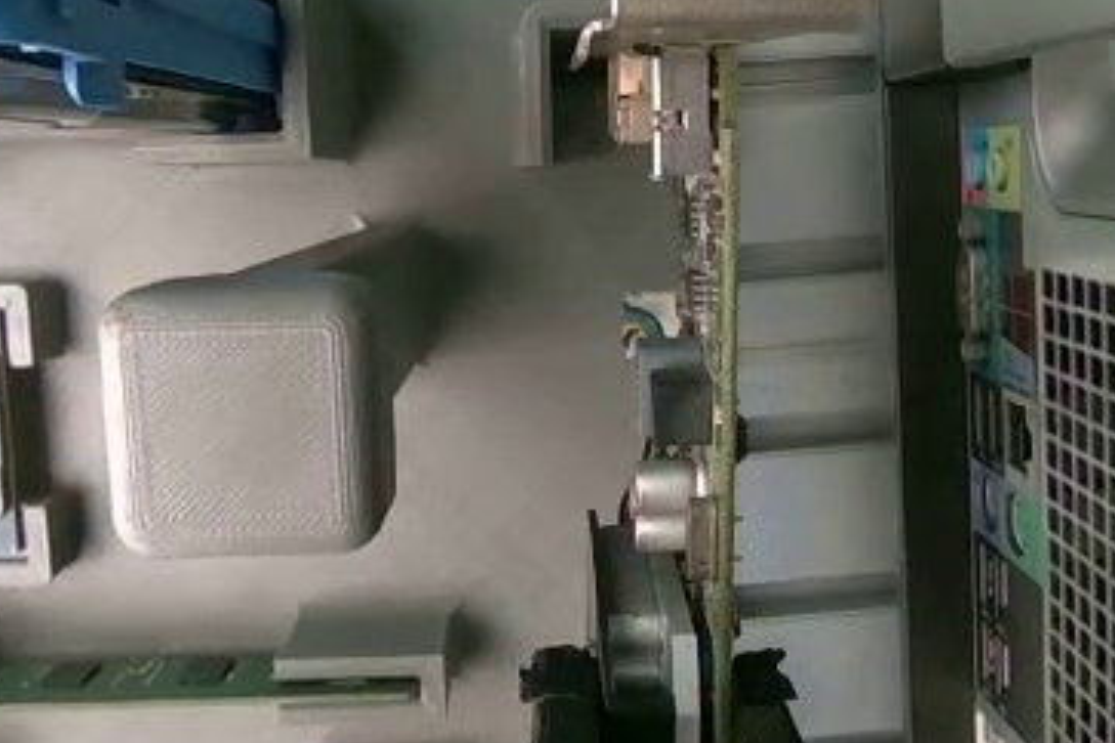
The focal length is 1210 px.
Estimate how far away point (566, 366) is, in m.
0.268
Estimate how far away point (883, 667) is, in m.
0.286
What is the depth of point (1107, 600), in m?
0.198
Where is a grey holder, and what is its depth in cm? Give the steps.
Location: (247, 382)
Endpoints: (106, 401), (398, 387)
Apparent size = sqrt((398 - 106)**2 + (401 - 387)**2) = 292 px
True size ~ 3.0 cm
Distance from the camera = focal length * true size / apparent size = 1210 * 3.0 / 292 = 12.4 cm
